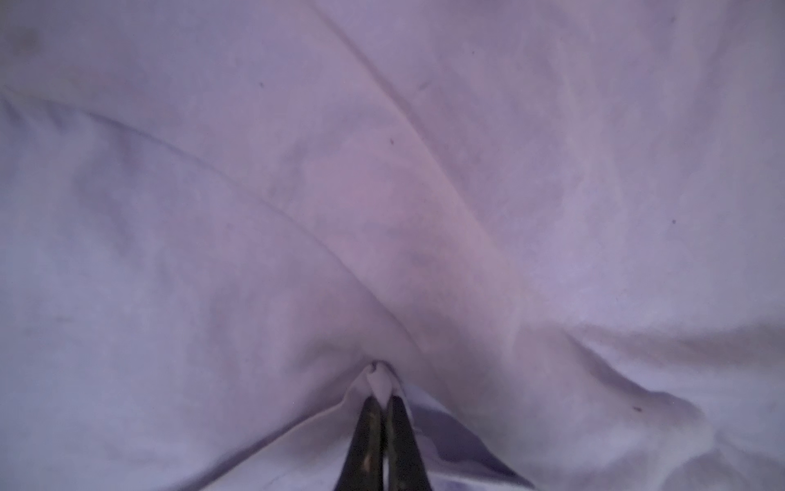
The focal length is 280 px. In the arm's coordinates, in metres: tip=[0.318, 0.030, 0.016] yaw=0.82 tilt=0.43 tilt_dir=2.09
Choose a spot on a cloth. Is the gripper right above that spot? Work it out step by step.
Cloth: at (475, 193)
Going straight down, the gripper lands at: (381, 404)
Error right in the image: about 0.034 m
Error up in the image: about 0.072 m
Image right, in the arm's axes = (cos(yaw), sin(yaw)) = (cos(0.82), sin(0.82)) = (0.682, 0.731)
Image up, in the arm's axes = (-sin(yaw), cos(yaw)) = (-0.731, 0.682)
Move = error right * image right + error up * image up = 0.034 * (0.682, 0.731) + 0.072 * (-0.731, 0.682) = (-0.029, 0.074) m
Goal = tip + move = (0.318, 0.030) + (-0.029, 0.074) = (0.289, 0.104) m
Length of the move = sqrt((-0.029)^2 + 0.074^2) = 0.079 m
Lined up (within 0.02 m)? 0.079 >= 0.02, so no
